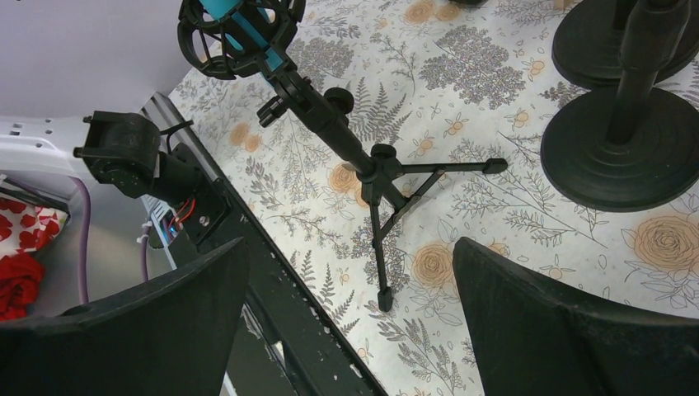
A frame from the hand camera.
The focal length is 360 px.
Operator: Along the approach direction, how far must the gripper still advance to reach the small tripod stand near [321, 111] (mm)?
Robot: About 96 mm.
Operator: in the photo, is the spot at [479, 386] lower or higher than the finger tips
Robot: Lower.
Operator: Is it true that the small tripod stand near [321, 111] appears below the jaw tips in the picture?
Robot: No.
